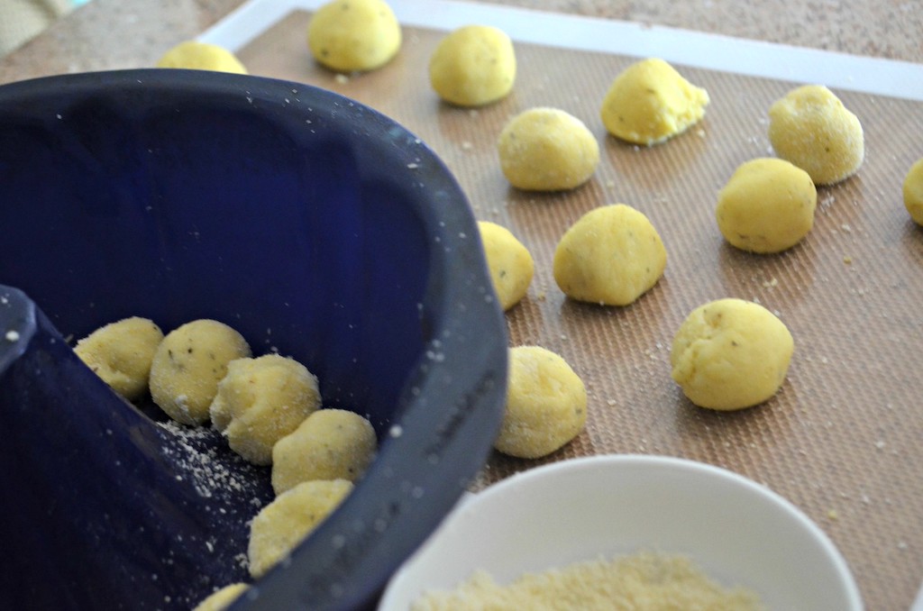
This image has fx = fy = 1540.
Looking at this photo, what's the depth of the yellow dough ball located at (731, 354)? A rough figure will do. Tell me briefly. In camera coordinates, the yellow dough ball located at (731, 354) has a depth of 49 centimetres.
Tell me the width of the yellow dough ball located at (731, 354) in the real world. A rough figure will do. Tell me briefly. The physical width of the yellow dough ball located at (731, 354) comes out to 4 centimetres.
